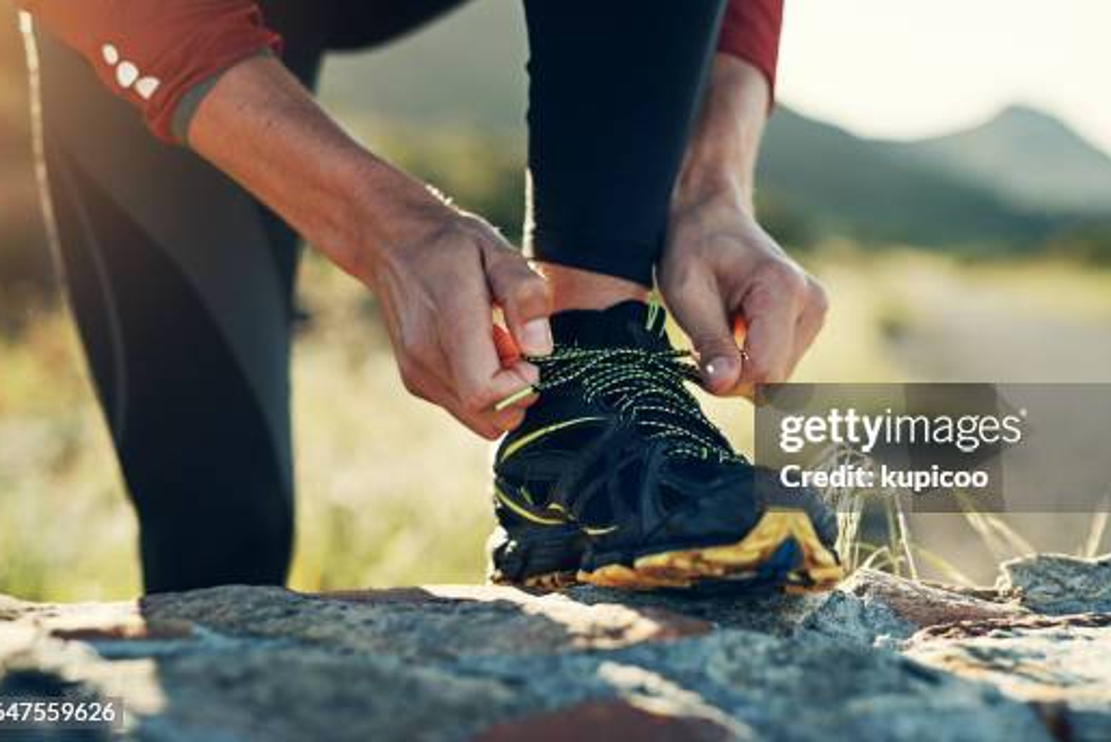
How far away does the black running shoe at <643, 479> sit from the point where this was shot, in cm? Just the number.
106.7

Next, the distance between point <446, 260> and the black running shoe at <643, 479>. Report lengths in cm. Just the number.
15.7

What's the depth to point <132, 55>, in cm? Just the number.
107.3

